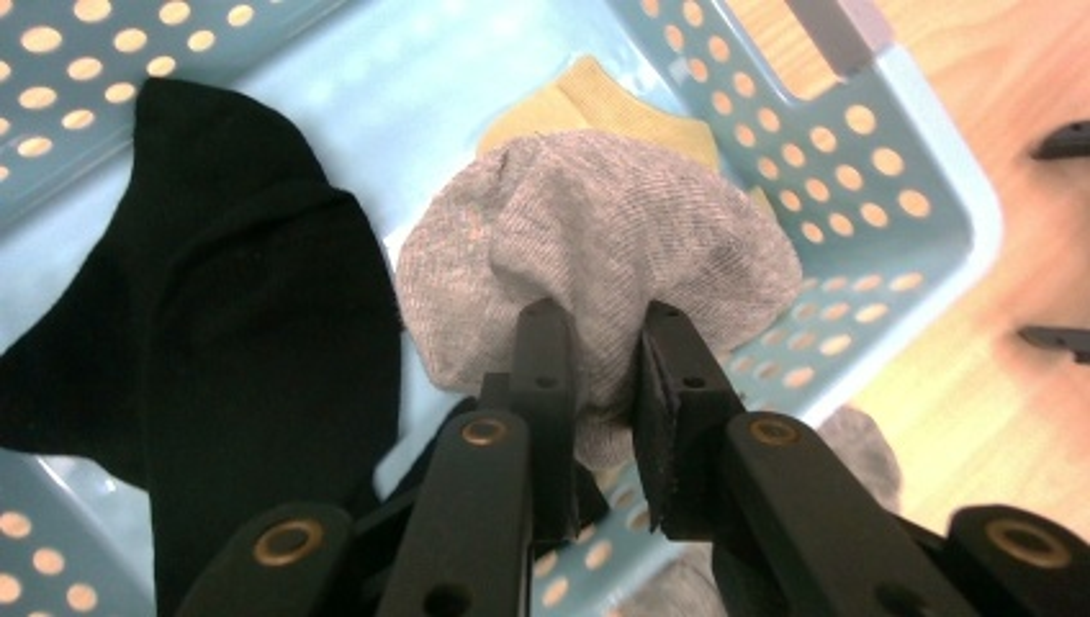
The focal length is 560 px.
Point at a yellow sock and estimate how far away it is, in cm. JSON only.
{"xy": [605, 98], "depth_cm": 21.4}
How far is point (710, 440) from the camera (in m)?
0.079
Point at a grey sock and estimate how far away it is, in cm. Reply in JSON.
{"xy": [592, 237], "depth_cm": 9.7}
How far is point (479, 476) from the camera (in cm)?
6.3
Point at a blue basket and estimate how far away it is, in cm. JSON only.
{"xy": [903, 194], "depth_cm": 16.8}
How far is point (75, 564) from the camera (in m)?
0.179
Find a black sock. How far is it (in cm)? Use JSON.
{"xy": [219, 338], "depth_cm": 18.2}
